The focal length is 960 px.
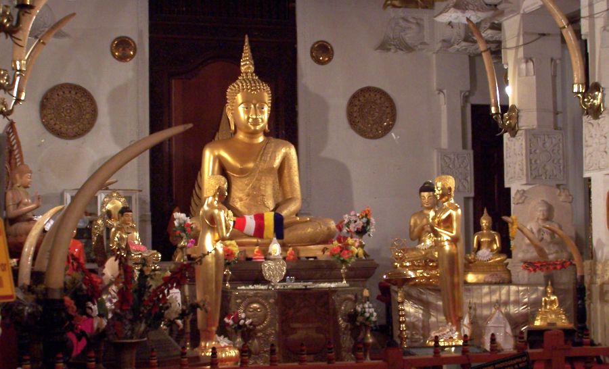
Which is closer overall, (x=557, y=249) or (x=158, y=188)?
(x=557, y=249)

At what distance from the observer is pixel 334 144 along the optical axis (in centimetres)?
1062

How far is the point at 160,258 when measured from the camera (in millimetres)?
9234

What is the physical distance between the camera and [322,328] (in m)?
7.41

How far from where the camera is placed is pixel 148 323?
4.22 metres

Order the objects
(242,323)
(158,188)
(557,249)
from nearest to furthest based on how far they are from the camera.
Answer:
(242,323) < (557,249) < (158,188)

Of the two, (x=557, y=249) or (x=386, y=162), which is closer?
(x=557, y=249)

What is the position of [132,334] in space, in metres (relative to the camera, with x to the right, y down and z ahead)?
(-0.74, 0.65, 4.16)

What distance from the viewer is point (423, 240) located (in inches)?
358

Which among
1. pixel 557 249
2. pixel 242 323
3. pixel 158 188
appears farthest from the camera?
pixel 158 188

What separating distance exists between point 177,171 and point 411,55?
295 centimetres

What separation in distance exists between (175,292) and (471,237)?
186 inches

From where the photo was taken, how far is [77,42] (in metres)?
9.85

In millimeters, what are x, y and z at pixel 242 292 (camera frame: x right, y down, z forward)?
(-478, 834, 7445)

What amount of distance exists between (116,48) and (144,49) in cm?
31

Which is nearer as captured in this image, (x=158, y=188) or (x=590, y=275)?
(x=590, y=275)

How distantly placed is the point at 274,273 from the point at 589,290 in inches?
101

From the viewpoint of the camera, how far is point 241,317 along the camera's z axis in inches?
286

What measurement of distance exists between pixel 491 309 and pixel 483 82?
3697mm

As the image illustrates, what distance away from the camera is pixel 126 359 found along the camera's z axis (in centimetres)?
410

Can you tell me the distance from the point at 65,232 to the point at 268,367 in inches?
38.7

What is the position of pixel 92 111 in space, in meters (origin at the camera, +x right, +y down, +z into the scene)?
(-2.17, -0.74, 9.86)

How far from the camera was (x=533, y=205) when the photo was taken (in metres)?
8.69
